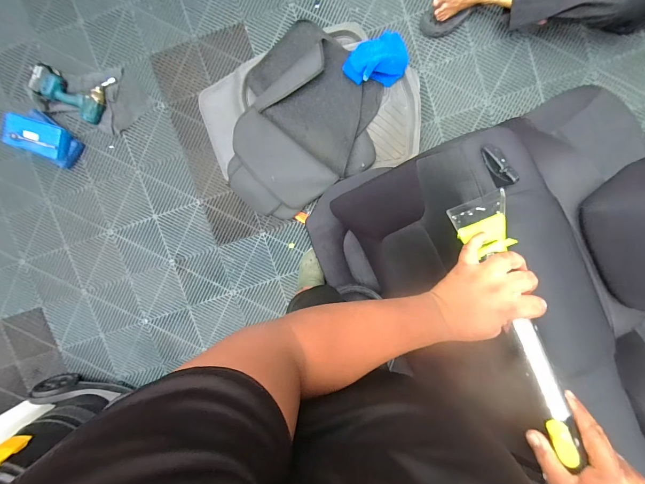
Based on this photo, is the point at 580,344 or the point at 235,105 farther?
the point at 235,105

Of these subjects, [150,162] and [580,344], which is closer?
[580,344]

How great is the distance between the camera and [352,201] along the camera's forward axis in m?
0.940

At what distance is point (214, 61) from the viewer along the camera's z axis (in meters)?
1.268

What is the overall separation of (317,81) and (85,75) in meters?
0.924

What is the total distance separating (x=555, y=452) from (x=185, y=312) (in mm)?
1267

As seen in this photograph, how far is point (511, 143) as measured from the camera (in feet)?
1.725

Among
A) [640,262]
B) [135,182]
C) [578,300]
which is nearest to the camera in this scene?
[640,262]

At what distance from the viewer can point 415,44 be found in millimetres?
1235

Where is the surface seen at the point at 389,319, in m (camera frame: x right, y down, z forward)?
(0.082, 0.095, 0.397)

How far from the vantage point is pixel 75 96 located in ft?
4.100

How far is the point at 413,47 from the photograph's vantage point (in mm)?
1238

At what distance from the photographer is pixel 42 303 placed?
1.278 metres

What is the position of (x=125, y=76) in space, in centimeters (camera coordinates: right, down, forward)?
(-77.1, -64.6, 126.1)

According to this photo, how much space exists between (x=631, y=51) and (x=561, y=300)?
1284 mm

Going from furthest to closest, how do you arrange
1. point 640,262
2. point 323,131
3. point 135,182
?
1. point 135,182
2. point 323,131
3. point 640,262

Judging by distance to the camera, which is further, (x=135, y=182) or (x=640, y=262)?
(x=135, y=182)

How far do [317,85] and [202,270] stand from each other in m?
0.853

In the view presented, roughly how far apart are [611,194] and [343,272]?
2.801 feet

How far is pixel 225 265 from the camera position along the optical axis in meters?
1.331

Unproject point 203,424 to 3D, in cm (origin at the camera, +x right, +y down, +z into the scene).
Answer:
(-7.1, 10.9, 19.2)

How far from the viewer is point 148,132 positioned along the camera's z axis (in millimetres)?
1280

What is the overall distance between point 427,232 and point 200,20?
48.11 inches
